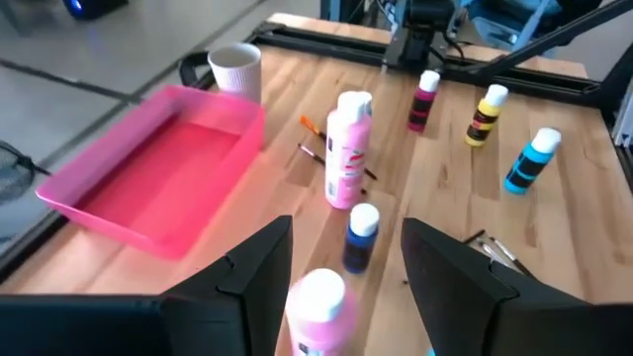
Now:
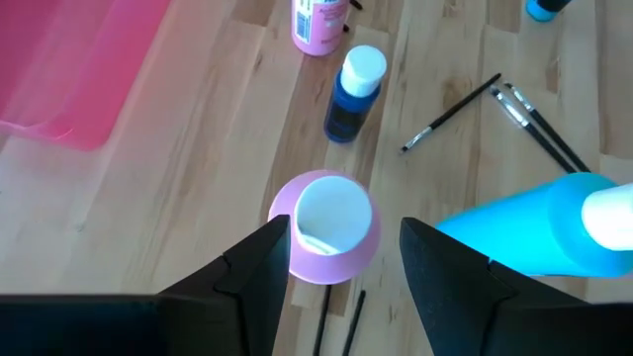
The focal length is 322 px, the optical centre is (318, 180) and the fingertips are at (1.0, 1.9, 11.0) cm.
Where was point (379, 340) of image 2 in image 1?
out of view
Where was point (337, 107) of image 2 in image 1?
[349, 244]
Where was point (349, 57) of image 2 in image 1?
[354, 209]
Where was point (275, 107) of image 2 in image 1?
[307, 242]
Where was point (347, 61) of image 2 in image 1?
[353, 212]
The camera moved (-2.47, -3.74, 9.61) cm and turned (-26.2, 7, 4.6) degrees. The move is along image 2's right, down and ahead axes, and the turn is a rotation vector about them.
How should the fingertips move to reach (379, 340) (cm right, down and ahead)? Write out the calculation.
Same point in image 1: out of view, so can't triangulate
Estimated depth ≈ 25.2 cm
Right of the camera = (x - centre x) · depth / focal length = (379 - 318) · 25.2 / 322 = 4.8 cm
Down from the camera = (y - centre y) · depth / focal length = (340 - 180) · 25.2 / 322 = 12.5 cm
Offset = (right, down, depth) - fingertips = (4.8, 12.5, 25.2) - (1.0, 1.9, 11.0) = (3.8, 10.6, 14.2) cm
Between the fingers? no
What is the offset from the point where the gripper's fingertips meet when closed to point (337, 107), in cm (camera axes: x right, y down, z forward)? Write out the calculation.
Same point in image 1: (349, 244)
Lens distortion: small
Corrected for the turn = (349, 244) rotated by (26.2, -7, -4.6) degrees = (308, 93)
Shift in x = 308 - 337 = -29 px
Pixels from centre = 308 - 318 = -10 px
Depth = (focal length · move right - pixels from centre · move ahead) / shift = (322 · (-2.47) - (-10) · 9.61) / (-29) = (-795.34 - (-96.1)) / (-29) = -699.24 / (-29) = 24.1 cm
Right of the camera = (x - centre x) · depth / focal length = (337 - 318) · 24.1 / 322 = 1.4 cm
Down from the camera = (y - centre y) · depth / focal length = (107 - 180) · 24.1 / 322 = -5.5 cm
Offset = (right, down, depth) - fingertips = (1.4, -5.5, 24.1) - (1.0, 1.9, 11.0) = (0.4, -7.4, 13.1) cm
Between the fingers? no
